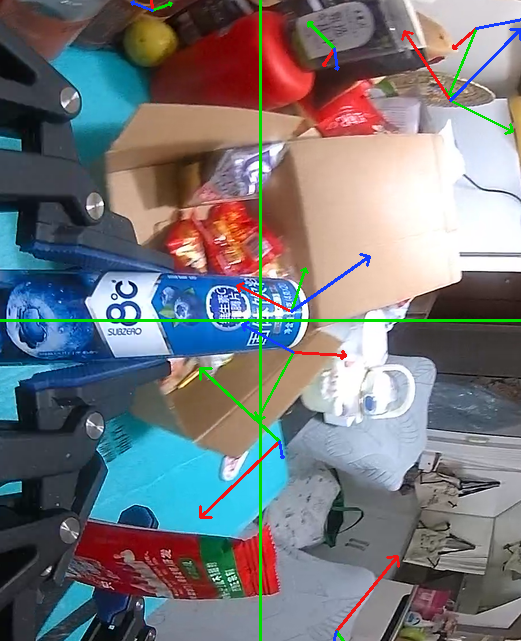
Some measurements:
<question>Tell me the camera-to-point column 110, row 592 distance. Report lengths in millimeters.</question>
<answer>Approx. 105 millimeters</answer>
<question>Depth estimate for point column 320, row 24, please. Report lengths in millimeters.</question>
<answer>Approx. 214 millimeters</answer>
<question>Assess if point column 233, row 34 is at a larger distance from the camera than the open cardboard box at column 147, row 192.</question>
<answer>No</answer>
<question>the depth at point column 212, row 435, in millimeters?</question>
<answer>Approx. 286 millimeters</answer>
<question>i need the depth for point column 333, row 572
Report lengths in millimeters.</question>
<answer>Approx. 599 millimeters</answer>
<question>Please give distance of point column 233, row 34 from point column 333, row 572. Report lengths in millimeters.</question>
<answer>Approx. 881 millimeters</answer>
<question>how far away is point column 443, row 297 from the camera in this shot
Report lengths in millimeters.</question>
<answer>Approx. 3568 millimeters</answer>
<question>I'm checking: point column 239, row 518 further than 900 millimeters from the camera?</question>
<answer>No</answer>
